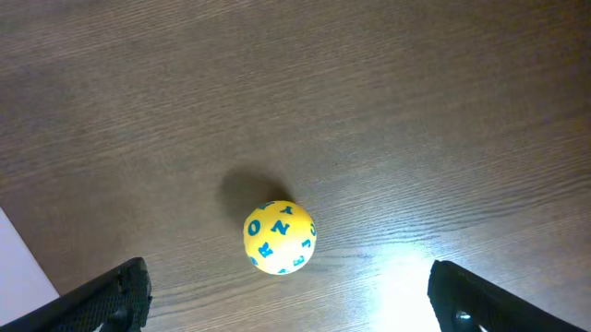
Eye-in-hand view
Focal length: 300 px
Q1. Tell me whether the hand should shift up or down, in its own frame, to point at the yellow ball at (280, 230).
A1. Down

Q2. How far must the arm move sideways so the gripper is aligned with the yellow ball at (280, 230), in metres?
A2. Left 0.011 meters

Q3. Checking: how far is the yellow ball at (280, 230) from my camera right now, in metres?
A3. 0.247 meters

